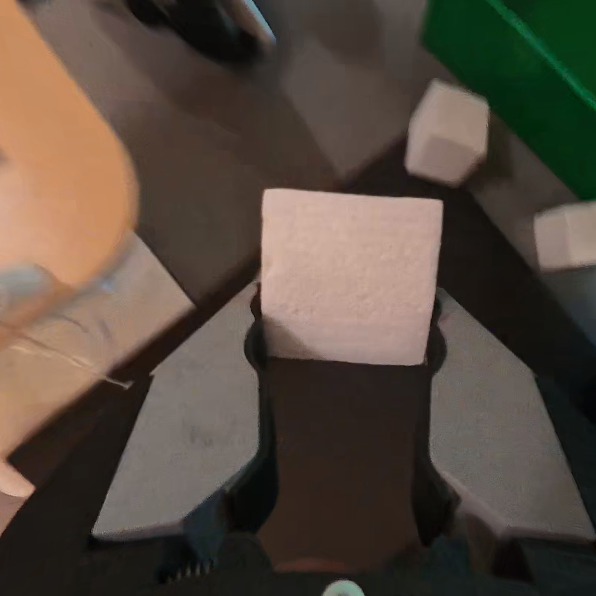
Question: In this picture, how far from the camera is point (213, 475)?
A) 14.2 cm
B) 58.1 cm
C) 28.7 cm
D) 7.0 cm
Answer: D) 7.0 cm

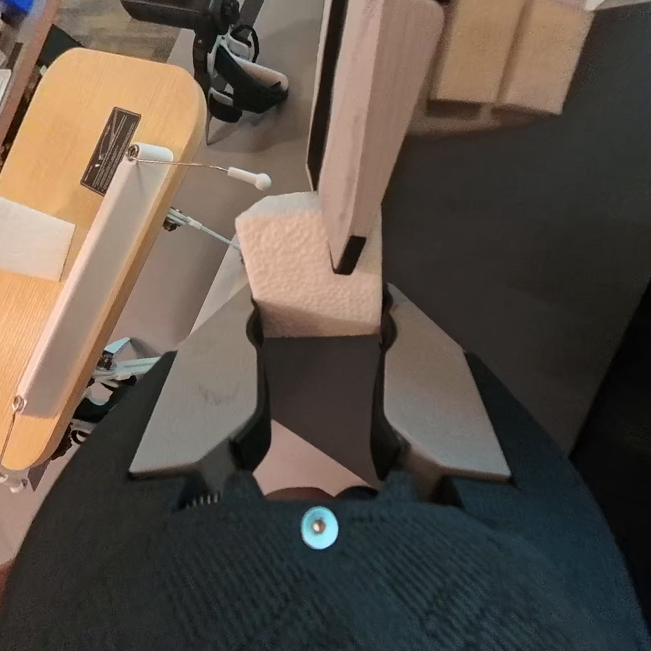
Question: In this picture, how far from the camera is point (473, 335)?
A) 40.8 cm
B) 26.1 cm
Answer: B) 26.1 cm

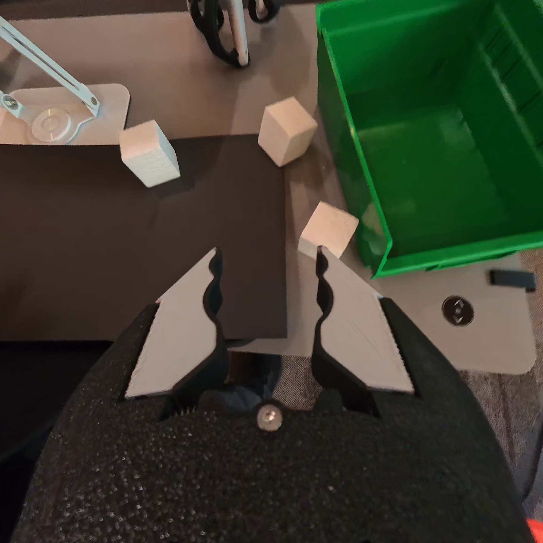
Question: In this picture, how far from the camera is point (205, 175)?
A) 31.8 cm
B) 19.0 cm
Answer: A) 31.8 cm

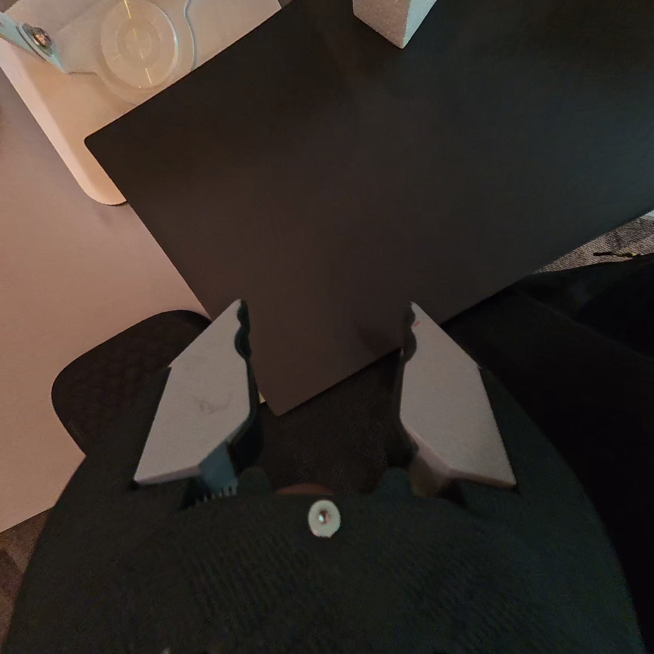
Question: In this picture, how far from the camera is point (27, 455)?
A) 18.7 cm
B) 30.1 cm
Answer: B) 30.1 cm

